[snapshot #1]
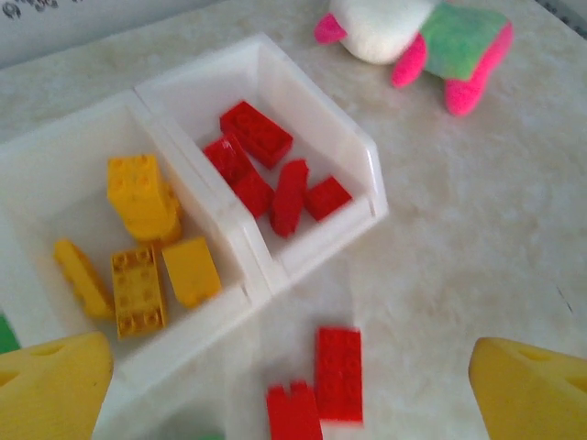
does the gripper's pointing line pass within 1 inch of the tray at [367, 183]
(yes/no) No
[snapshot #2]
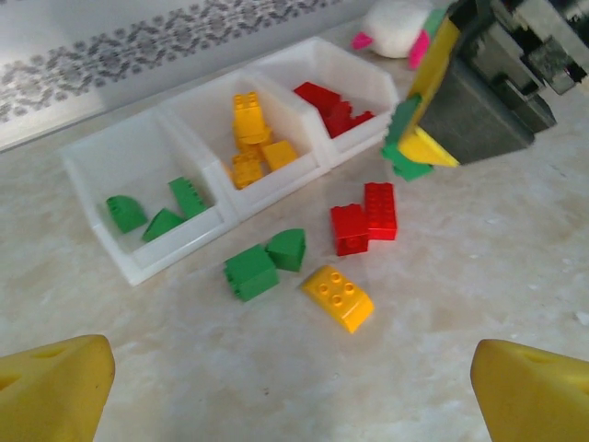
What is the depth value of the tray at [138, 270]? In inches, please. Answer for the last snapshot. That's 13.3 inches.
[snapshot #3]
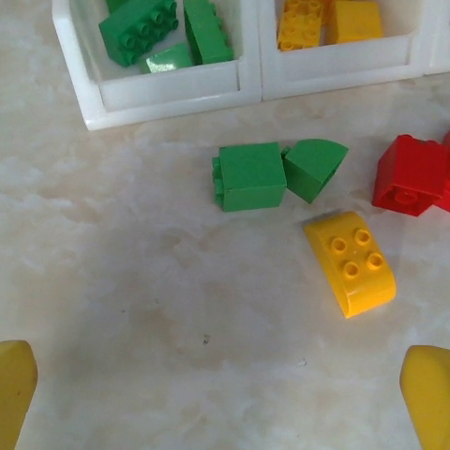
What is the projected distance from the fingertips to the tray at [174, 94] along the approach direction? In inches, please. 7.3 inches along the approach axis.
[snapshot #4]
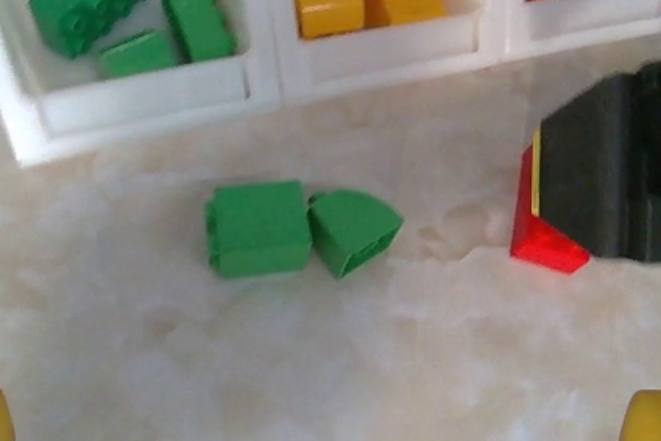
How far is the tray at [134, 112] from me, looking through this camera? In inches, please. The depth is 10.7 inches.
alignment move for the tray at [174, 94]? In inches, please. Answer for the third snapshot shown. About 1.1 inches left and 1.8 inches up.
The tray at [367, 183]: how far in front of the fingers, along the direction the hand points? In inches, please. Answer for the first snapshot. The tray at [367, 183] is 7.9 inches ahead.
